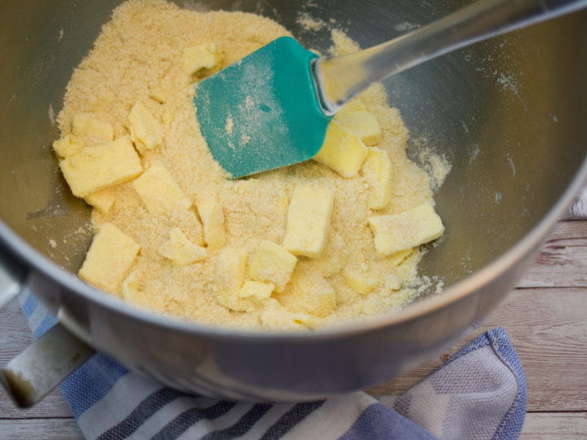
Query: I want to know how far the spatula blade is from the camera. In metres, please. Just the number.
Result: 0.41
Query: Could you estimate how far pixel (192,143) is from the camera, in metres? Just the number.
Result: 0.42
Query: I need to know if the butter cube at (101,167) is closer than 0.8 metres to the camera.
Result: Yes
